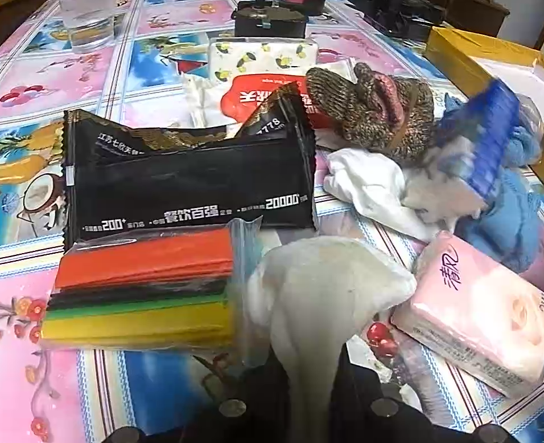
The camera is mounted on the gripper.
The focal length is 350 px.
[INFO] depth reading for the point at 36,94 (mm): 261
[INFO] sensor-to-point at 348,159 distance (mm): 181
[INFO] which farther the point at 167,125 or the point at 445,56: point at 445,56
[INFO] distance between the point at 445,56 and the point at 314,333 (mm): 380
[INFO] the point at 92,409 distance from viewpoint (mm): 116
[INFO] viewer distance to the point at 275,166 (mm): 163
